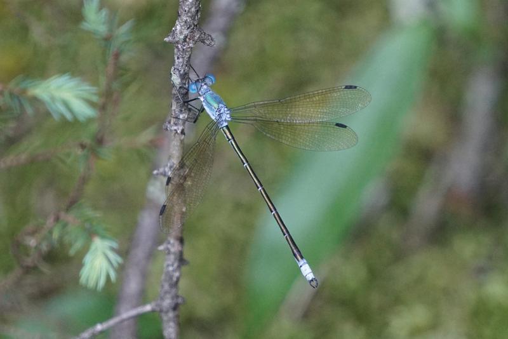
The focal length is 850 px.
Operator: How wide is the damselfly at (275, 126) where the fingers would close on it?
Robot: About 4.6 cm.
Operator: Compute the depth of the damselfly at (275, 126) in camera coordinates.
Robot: About 17.1 cm.
